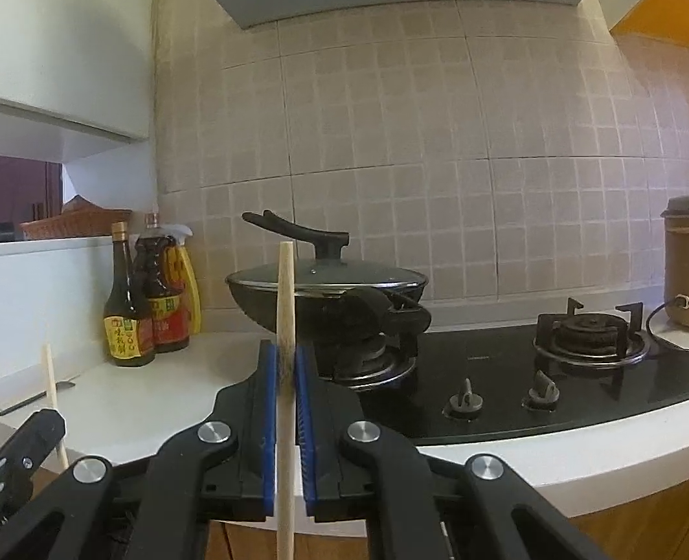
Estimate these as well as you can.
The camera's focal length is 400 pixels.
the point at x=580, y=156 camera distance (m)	0.79
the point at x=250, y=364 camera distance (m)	0.69
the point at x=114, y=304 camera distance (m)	0.66
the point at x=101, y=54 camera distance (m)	0.67
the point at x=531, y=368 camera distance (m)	0.54
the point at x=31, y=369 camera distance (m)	0.50
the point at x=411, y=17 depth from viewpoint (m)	0.79
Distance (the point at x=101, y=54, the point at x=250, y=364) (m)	0.75
